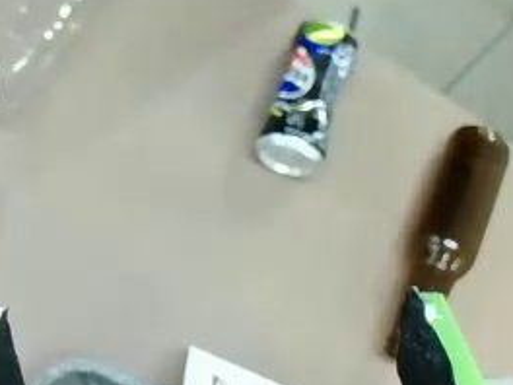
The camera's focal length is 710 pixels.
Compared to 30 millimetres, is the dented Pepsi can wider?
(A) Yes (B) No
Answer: A
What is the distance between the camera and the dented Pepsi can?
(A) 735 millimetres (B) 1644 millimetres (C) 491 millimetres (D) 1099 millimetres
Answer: C
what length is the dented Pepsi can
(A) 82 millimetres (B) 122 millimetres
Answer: B
